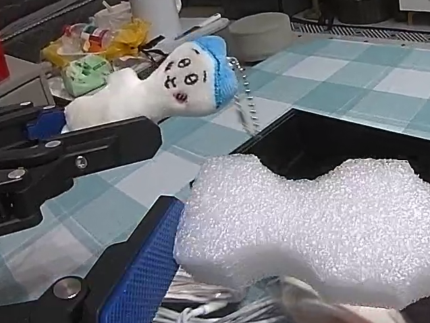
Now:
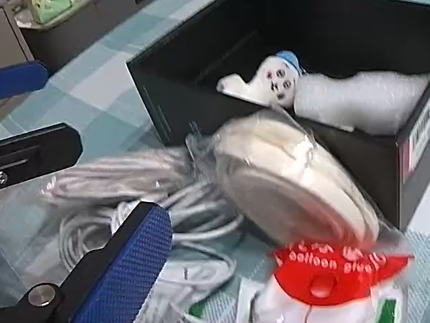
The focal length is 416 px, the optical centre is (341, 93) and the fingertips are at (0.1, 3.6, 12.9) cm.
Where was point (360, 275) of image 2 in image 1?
out of view
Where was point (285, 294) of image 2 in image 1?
out of view
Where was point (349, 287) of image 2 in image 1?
out of view
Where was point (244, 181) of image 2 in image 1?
[306, 306]
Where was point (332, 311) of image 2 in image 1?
out of view
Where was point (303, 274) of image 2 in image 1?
out of view
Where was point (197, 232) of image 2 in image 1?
out of view
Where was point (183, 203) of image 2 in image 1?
[246, 317]
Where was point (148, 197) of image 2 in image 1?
[210, 304]
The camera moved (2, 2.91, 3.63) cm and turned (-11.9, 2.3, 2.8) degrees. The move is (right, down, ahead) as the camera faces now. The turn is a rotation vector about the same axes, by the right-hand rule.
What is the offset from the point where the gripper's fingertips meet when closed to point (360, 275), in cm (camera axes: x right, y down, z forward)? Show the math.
Match in image 1: out of view, so can't triangulate
Depth by eye ≈ 15.8 cm
Right of the camera ≈ 0.8 cm
Down from the camera ≈ 7.4 cm
From the fingertips = (right, down, depth) - fingertips = (0.8, 7.4, 15.8) - (0.1, 3.6, 12.9) = (0.7, 3.8, 2.9) cm
Between the fingers? no
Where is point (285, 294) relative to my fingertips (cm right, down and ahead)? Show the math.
Match in image 1: out of view, so can't triangulate
Depth by eye ≈ 15.4 cm
Right of the camera ≈ -2.2 cm
Down from the camera ≈ 8.2 cm
From the fingertips = (right, down, depth) - fingertips = (-2.2, 8.2, 15.4) - (0.1, 3.6, 12.9) = (-2.3, 4.6, 2.5) cm
Between the fingers? no
